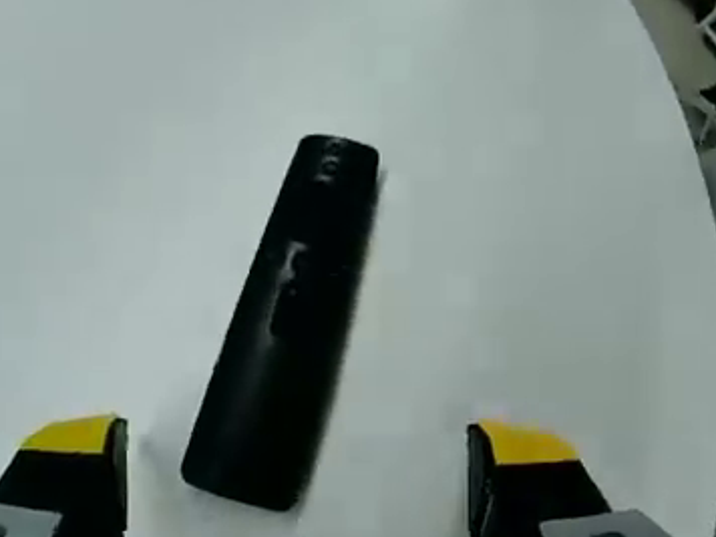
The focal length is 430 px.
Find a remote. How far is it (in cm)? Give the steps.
Pixel: (288, 318)
Opposite edges: (239, 302), (346, 338)
Span in pixels = sqrt((346 - 239)**2 + (338 - 302)**2) = 113 px
Actual span ~ 4.2 cm
Depth = focal length * actual span / span in pixels = 430 * 4.2 / 113 = 16.0 cm
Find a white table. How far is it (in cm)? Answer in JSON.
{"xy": [1, 198], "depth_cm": 19.2}
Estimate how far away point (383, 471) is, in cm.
13.2
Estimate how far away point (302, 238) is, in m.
0.167
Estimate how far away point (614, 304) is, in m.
0.169
